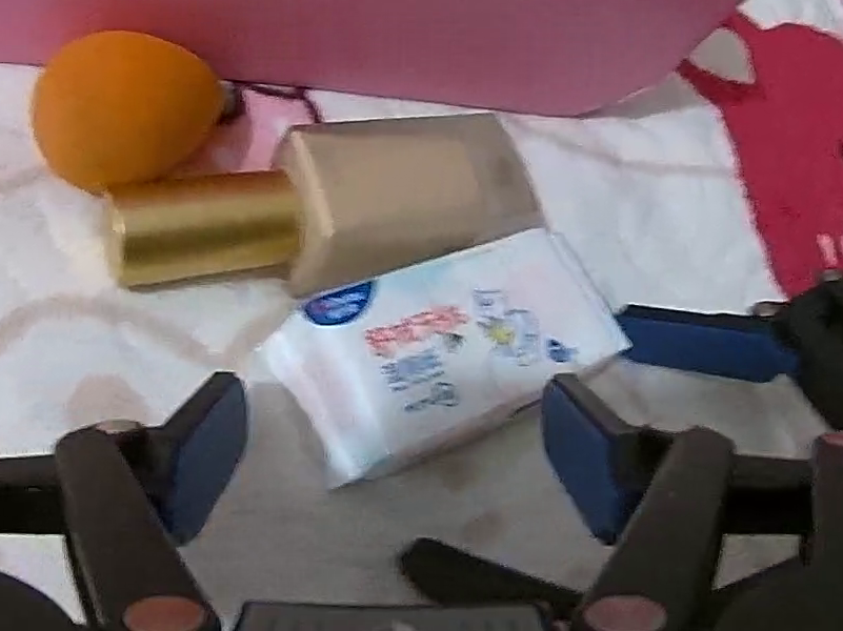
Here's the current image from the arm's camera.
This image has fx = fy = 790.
1. Which has less clearance from the photo's bottom edge, the foundation bottle located at column 356, row 200 or the orange sponge located at column 121, row 105?
(1) the orange sponge
(2) the foundation bottle
(2)
2. Viewed from the camera, which direction does the foundation bottle located at column 356, row 200 move if it trades places with the orange sponge located at column 121, row 105: right or left?
(1) right
(2) left
(2)
3. Would you need to subtract from the orange sponge located at column 121, row 105's x-coordinate to reach the centre's x?
(1) yes
(2) no
(2)
4. If a vertical line swept across the image from left to right, which would it hit last: the foundation bottle located at column 356, row 200 or the gold cap located at column 203, row 224?
(1) the gold cap
(2) the foundation bottle
(2)
